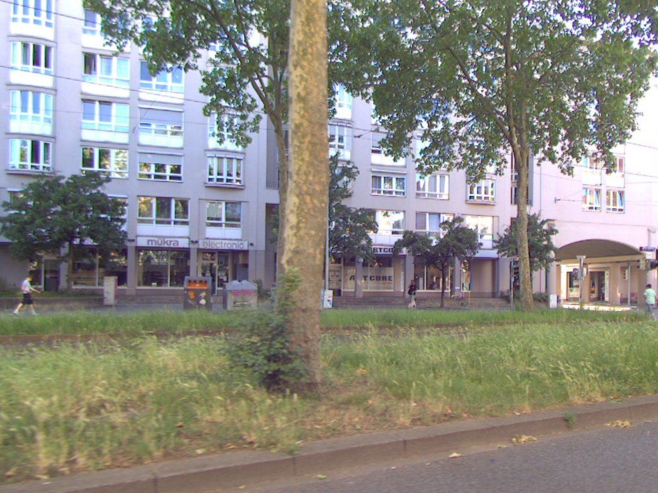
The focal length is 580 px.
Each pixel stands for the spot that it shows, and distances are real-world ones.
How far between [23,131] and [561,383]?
35.6 metres

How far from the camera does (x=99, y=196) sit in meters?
31.8

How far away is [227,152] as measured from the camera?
37724mm

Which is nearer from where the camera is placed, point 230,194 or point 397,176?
point 230,194

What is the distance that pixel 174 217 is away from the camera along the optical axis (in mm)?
37235

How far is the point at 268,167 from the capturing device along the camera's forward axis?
40646 mm

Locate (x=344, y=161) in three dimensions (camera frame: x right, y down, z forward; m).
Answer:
(0.98, -4.70, 33.73)

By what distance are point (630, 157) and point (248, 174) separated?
103 ft

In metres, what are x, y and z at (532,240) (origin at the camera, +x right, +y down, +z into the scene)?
(13.29, -0.40, 37.03)

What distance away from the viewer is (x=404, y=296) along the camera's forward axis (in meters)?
40.1

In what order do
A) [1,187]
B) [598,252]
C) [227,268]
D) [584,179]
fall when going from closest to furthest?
[1,187], [227,268], [584,179], [598,252]

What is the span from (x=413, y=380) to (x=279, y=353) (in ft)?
5.50

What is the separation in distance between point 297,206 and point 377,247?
34076 millimetres

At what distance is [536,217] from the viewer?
43733 mm

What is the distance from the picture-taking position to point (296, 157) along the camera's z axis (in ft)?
21.0

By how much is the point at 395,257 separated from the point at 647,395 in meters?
36.6

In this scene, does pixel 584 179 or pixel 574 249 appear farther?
pixel 574 249

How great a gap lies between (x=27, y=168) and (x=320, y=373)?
3297cm

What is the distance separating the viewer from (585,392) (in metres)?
6.39

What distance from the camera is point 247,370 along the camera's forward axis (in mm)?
6129

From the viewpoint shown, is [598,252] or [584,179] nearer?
[584,179]

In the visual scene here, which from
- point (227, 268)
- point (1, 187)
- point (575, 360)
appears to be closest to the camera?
point (575, 360)

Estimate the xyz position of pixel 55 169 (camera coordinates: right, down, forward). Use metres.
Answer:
(-15.90, -4.28, 35.54)
